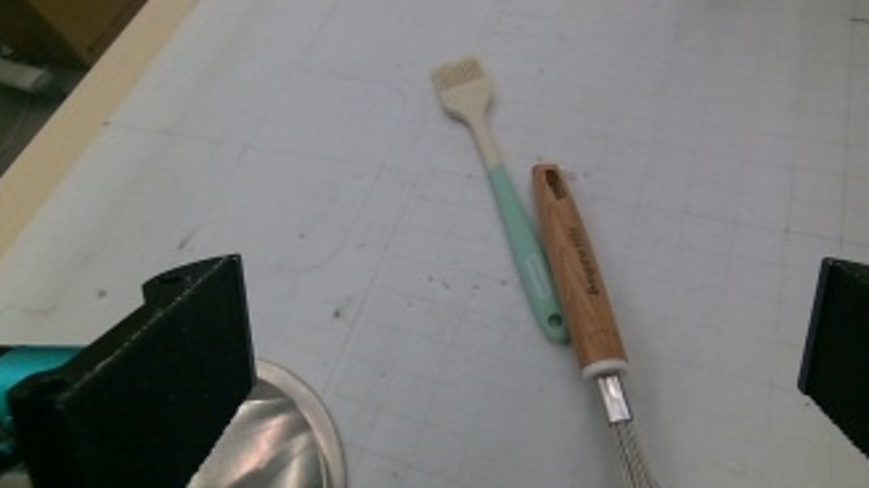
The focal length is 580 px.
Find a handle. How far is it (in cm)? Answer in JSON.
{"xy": [586, 306], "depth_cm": 25.5}
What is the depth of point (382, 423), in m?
0.27
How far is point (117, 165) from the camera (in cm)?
39.3
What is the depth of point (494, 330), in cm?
28.2
